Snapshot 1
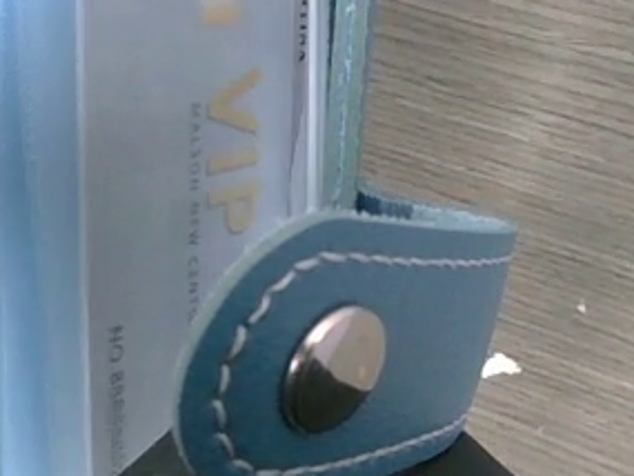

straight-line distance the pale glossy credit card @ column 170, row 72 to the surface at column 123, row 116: 0.007 m
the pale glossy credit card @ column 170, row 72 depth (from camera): 0.107 m
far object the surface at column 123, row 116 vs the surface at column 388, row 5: The surface at column 388, row 5
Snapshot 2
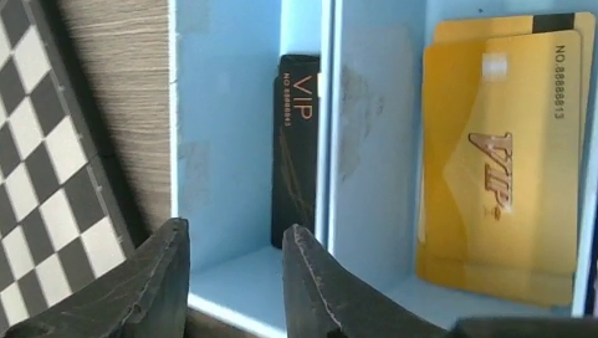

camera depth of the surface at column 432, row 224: 0.226 m
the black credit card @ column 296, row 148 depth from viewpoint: 0.257 m
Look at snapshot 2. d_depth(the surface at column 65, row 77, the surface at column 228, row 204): 0.092 m
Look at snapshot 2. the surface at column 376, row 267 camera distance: 0.206 m
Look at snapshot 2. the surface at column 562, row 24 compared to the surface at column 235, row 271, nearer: The surface at column 562, row 24
